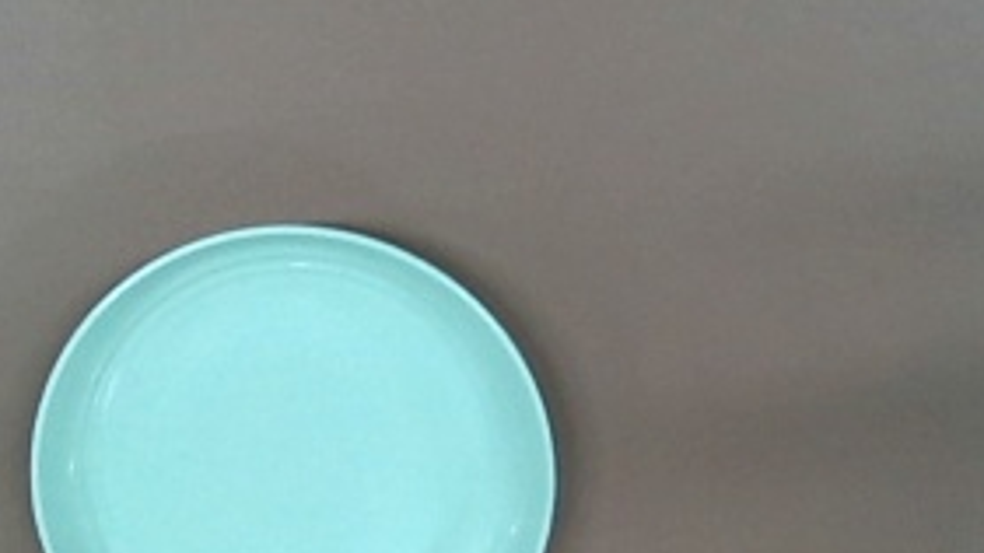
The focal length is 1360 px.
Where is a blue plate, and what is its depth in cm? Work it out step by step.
Location: (295, 456)
Edge pixels: (33, 476), (551, 476)
Size in the image = 551 − 33 = 518 px
Actual size ≈ 19.8 cm
Distance from the camera = focal length × actual size / size in the image = 1360 × 19.8 / 518 = 52.0 cm
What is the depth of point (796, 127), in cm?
51.0
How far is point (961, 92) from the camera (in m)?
0.51
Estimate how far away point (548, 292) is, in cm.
52.3
